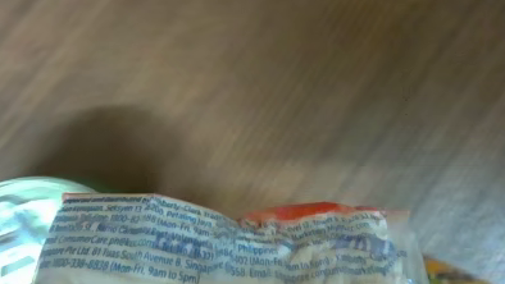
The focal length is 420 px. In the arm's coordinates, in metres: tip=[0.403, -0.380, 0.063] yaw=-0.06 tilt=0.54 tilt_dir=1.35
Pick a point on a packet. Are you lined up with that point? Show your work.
Packet: pixel (160, 270)
Spot straight below the gripper: (228, 260)
Offset right in the image: about -0.013 m
Offset up in the image: about 0.007 m, ignoring height (the point only appears below the landing spot because of the viewpoint)
Image right, in the arm's axes = (cos(yaw), sin(yaw)) = (cos(-0.06), sin(-0.06)) = (0.998, -0.060)
Image up, in the arm's axes = (-sin(yaw), cos(yaw)) = (0.060, 0.998)
Move = offset right * image right + offset up * image up = -0.013 * (0.998, -0.060) + 0.007 * (0.060, 0.998) = (-0.013, 0.008) m
Target = tip + move = (0.403, -0.380) + (-0.013, 0.008) = (0.390, -0.372) m
Length of the move = sqrt((-0.013)^2 + 0.008^2) = 0.015 m
Lined up (within 0.02 m)? 0.015 < 0.02, so yes
